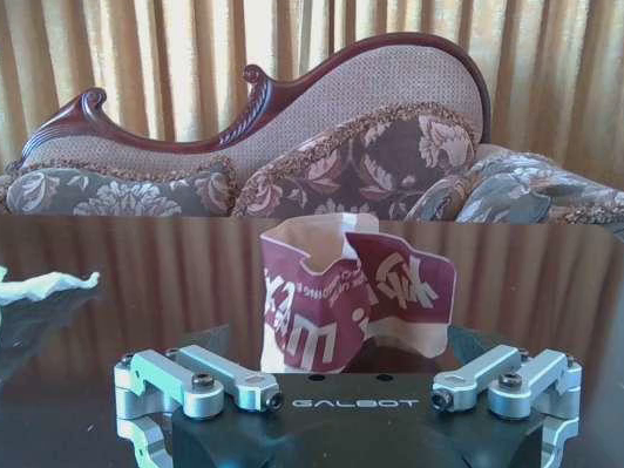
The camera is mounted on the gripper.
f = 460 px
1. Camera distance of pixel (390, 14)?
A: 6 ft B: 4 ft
A
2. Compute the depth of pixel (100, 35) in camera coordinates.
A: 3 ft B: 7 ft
B
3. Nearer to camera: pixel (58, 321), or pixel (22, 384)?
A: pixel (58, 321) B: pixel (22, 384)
B
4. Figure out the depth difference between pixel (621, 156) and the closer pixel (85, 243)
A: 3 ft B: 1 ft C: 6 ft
C
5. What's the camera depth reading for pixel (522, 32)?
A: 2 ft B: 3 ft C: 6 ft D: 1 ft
C
